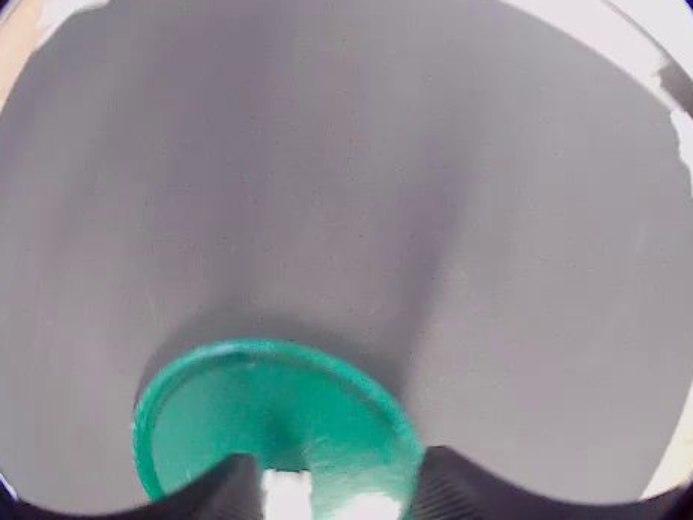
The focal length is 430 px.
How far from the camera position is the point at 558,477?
103 millimetres

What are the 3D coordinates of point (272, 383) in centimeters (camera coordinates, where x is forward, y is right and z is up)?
(10.5, -1.9, -3.2)

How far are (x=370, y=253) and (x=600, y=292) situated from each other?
0.08 meters

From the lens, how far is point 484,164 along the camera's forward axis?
11.7 centimetres

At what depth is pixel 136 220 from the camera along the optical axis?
11.2cm

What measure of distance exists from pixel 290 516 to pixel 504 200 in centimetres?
11.3

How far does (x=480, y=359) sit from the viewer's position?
109mm

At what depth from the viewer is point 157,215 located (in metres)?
0.11

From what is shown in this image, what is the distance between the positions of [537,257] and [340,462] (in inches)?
3.17

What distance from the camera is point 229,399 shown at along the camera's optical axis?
0.10m

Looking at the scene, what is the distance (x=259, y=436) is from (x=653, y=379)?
0.14 meters

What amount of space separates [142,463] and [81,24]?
200mm

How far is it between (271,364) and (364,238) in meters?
0.04

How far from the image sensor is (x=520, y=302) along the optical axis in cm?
11.2

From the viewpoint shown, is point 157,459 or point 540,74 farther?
point 540,74

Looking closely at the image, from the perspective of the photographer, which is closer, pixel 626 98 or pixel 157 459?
pixel 157 459

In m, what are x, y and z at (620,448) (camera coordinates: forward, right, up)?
(0.104, 0.105, -0.076)

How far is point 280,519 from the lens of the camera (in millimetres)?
98

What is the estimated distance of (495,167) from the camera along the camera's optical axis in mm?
117

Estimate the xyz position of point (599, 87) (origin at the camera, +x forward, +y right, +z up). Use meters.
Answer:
(0.123, 0.101, 0.067)
